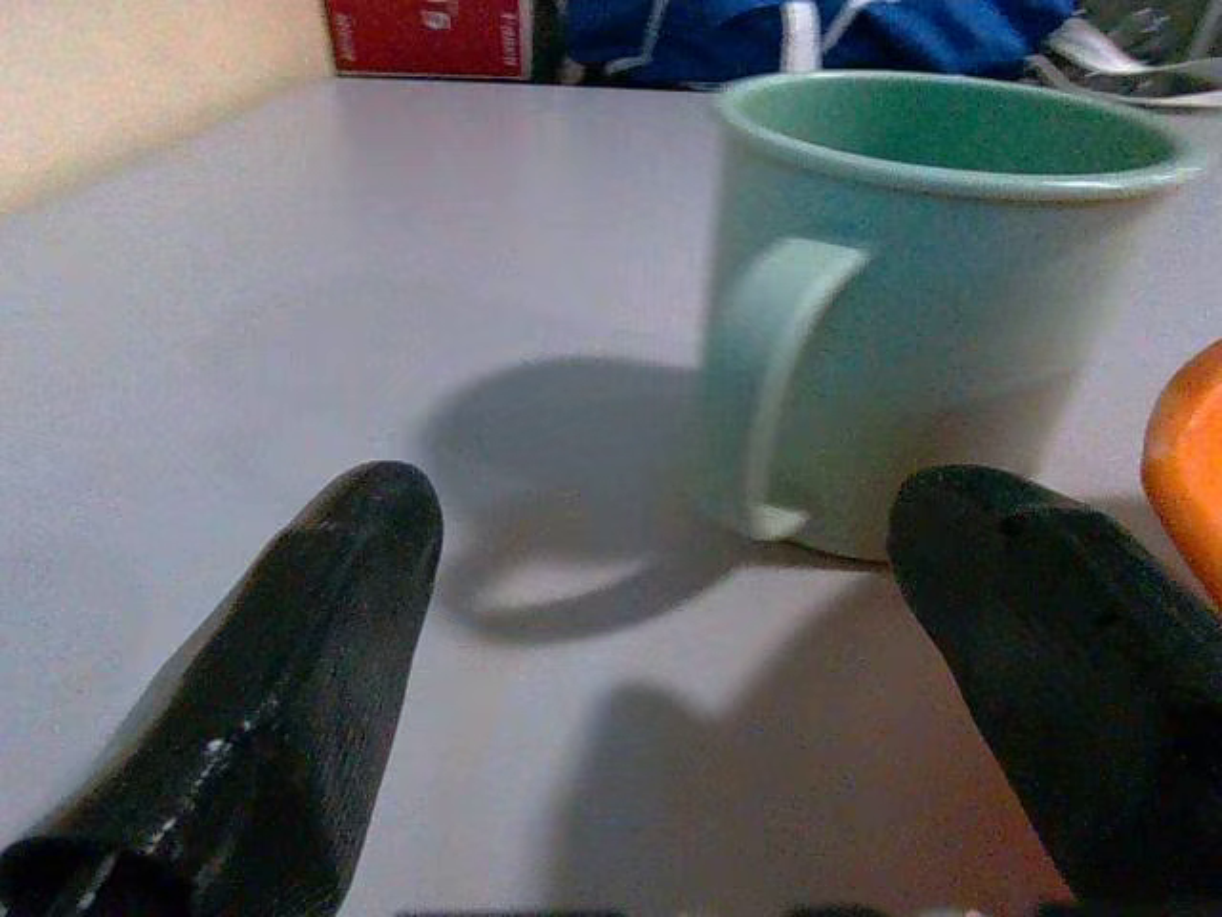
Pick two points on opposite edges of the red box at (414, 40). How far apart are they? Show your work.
Actual size ≈ 15.2 cm
Edges: (333, 40), (531, 40)
Size in pixels = 531 − 333 = 198 px
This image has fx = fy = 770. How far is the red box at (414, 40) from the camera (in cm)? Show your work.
Depth = focal length × actual size ÷ size in pixels = 770 × 15.2 ÷ 198 = 59.1 cm
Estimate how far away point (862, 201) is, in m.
0.120
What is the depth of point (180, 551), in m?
0.160
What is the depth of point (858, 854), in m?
0.110
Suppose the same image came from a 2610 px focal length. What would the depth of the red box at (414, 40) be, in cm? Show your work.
Depth = focal length × actual size ÷ size in pixels = 2610 × 15.2 ÷ 198 = 200.4 cm
